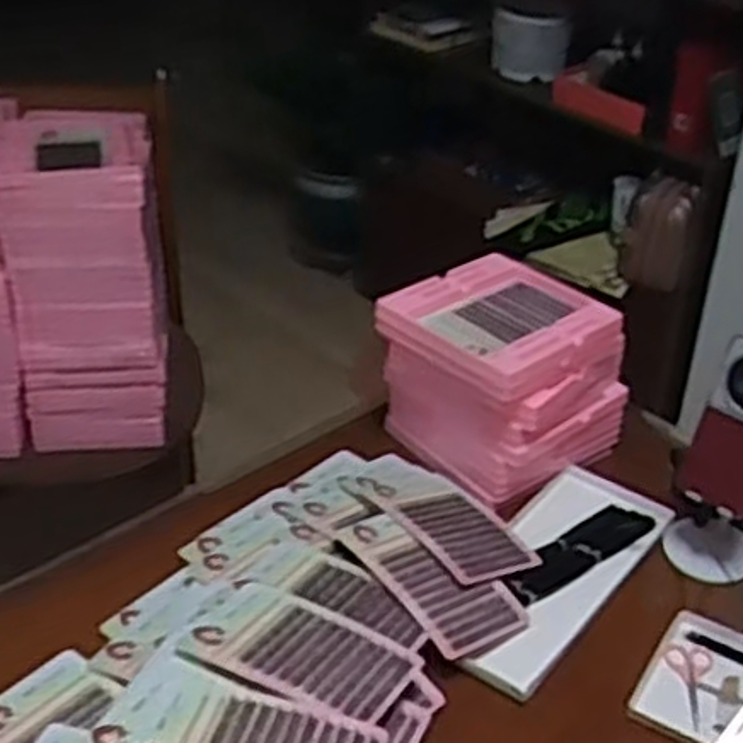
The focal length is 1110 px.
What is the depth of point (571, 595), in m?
1.107
